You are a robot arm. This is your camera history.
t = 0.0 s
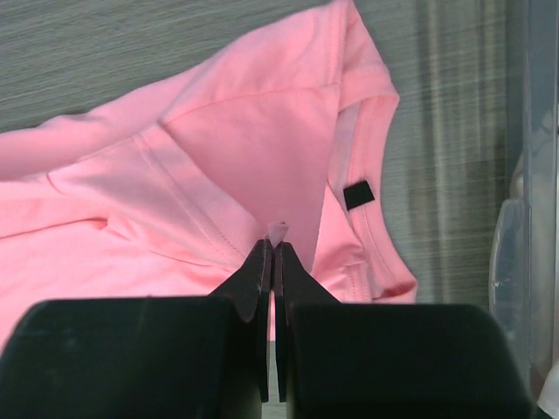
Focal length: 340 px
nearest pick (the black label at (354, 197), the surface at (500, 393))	surface at (500, 393)
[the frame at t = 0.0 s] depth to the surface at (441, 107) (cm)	22.5
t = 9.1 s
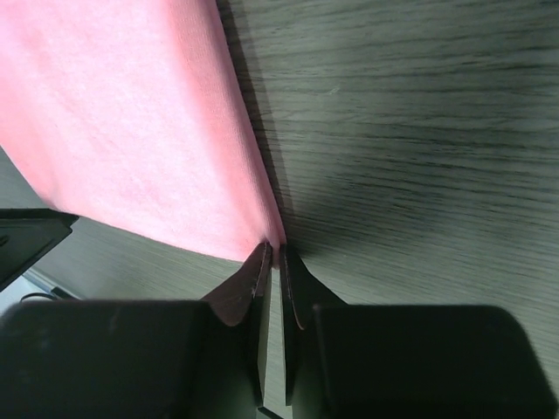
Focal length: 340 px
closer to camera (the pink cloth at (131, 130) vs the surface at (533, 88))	surface at (533, 88)
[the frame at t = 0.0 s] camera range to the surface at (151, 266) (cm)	29.6
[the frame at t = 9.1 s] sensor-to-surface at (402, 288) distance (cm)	12.6
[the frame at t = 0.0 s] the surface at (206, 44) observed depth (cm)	24.2
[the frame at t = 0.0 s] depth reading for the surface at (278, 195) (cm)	24.0
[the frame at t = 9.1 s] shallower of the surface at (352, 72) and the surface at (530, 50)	surface at (530, 50)
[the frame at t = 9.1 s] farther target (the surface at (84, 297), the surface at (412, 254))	surface at (84, 297)
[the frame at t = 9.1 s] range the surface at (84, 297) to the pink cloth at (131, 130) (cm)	41.4
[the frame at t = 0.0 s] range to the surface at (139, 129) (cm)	25.8
